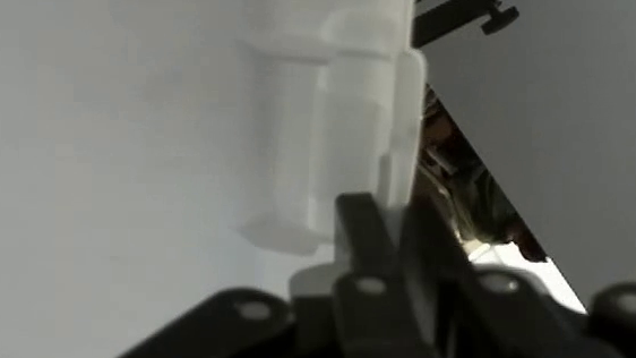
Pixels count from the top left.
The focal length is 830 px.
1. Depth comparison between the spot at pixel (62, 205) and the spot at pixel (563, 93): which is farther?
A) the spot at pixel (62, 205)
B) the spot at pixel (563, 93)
B)
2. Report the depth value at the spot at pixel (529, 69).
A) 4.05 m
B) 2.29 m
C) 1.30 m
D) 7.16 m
B)
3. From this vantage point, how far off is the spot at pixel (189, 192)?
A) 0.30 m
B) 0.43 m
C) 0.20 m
C)
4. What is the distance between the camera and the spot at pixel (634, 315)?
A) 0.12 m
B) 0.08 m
A)
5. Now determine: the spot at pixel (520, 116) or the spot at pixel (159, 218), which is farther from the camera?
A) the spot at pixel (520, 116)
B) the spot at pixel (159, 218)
A)
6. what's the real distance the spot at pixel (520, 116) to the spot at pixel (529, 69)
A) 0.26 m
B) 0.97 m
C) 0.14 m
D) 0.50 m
C)
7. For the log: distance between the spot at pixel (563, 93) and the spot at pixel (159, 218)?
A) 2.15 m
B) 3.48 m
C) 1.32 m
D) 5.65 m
A)
